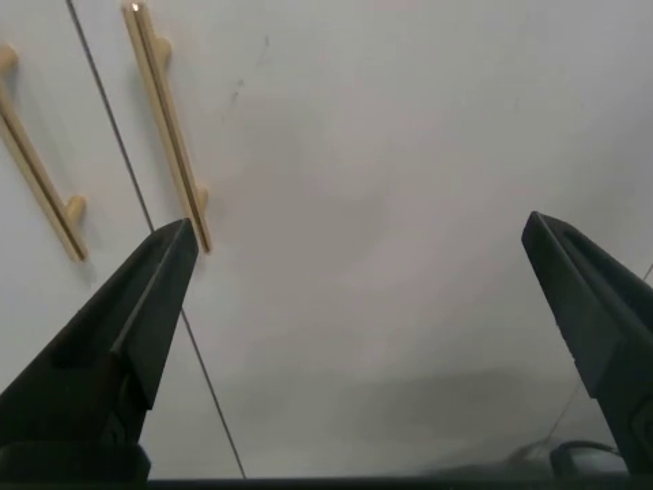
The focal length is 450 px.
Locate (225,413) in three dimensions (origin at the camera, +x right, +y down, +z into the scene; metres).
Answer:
(-0.101, 0.167, 0.438)

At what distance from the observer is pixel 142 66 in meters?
0.199

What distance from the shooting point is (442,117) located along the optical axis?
0.796 feet

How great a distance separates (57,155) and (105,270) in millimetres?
87

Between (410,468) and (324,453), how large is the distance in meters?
0.138

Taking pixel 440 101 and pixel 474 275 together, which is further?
pixel 474 275

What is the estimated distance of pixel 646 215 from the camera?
0.306 m

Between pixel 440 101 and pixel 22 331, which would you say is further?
pixel 22 331

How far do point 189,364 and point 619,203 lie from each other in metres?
0.350

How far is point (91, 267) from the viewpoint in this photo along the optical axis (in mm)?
291

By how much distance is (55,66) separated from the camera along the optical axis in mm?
206

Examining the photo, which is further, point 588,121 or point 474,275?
point 474,275

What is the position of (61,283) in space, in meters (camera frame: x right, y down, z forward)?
(-0.179, 0.026, 0.298)

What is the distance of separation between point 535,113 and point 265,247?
18.0cm

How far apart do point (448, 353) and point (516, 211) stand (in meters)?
0.163

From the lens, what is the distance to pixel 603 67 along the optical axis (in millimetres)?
231

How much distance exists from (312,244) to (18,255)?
0.609ft

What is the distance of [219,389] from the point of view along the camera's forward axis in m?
0.409

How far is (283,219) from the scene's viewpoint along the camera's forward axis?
0.280 metres

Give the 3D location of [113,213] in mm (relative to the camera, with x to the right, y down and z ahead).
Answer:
(-127, -19, 264)

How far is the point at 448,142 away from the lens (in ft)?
0.829
